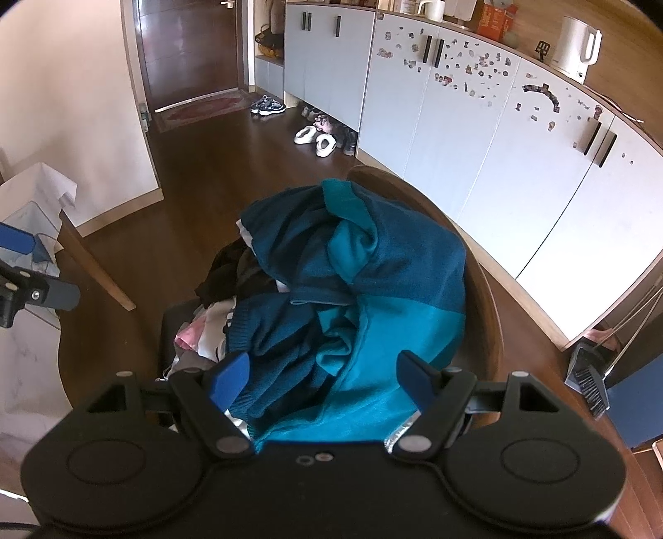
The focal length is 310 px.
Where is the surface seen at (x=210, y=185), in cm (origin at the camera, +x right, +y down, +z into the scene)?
(-67.9, -57.8, 165.7)

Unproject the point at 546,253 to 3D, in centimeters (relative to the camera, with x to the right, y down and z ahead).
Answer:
(88.7, -12.0, 100.0)

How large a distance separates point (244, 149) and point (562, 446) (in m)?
2.192

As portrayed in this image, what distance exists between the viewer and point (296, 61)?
185.3 centimetres

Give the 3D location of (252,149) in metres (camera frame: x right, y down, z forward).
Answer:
(-0.498, -0.912, 1.917)

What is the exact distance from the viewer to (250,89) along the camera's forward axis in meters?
2.636

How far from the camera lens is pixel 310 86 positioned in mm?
1879

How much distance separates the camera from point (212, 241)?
1391mm

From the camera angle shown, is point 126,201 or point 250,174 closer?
point 126,201

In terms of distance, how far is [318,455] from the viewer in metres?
0.052

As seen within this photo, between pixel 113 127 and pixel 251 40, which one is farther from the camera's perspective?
pixel 251 40

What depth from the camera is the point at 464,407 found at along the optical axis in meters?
0.069

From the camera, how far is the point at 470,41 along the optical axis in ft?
2.716

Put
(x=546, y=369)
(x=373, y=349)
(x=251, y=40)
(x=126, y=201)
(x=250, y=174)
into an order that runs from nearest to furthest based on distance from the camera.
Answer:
(x=373, y=349) < (x=546, y=369) < (x=126, y=201) < (x=250, y=174) < (x=251, y=40)

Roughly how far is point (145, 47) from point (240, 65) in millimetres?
1011

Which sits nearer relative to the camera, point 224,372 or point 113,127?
point 224,372

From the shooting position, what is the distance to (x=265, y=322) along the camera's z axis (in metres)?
0.256

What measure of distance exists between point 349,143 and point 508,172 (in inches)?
42.87

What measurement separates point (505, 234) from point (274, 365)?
1.260m

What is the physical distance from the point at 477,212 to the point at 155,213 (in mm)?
1654

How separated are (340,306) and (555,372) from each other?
130.6 cm

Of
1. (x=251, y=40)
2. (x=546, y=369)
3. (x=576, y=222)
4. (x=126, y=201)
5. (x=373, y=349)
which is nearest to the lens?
(x=373, y=349)

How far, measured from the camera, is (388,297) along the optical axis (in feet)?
0.816
